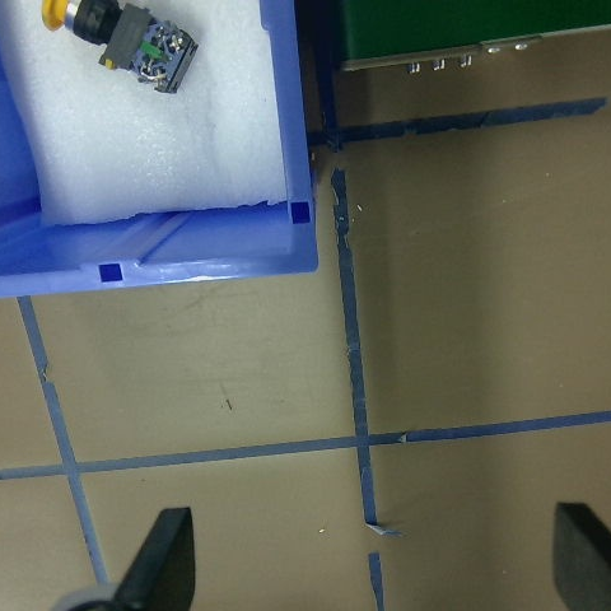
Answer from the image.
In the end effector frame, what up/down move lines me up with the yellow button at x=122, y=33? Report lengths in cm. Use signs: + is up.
19.4
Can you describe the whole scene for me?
A blue plastic bin lined with white foam sits at the upper left, holding a switch-like part with a yellow cap. Part of a green object with small metal connectors shows at the top right. The tan surface beneath is marked with strips of blue tape, and dark gripper fingers poke in at the bottom.
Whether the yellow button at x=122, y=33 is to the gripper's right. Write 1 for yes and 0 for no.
0
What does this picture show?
It shows a robot gripper's view of a tan surface marked with blue tape, with a foam-lined blue bin and part of a green object near the top.
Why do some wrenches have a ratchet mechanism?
It lets you keep turning a fastener without lifting the wrench off and repositioning it each time.
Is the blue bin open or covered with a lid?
Open, with no lid
